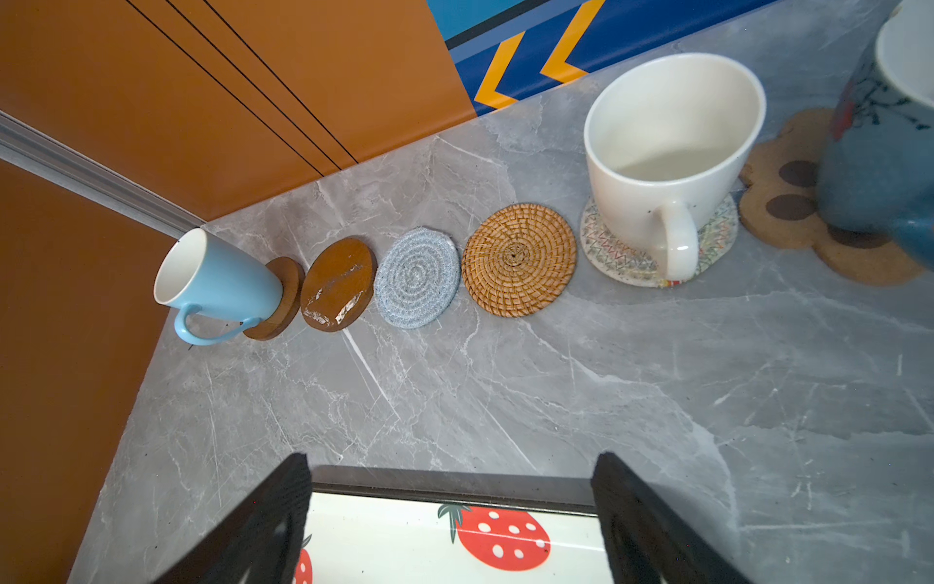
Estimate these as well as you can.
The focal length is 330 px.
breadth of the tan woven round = 11 cm
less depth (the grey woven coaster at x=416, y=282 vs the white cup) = the white cup
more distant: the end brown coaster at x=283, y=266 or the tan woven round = the end brown coaster
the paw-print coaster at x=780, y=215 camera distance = 22 cm
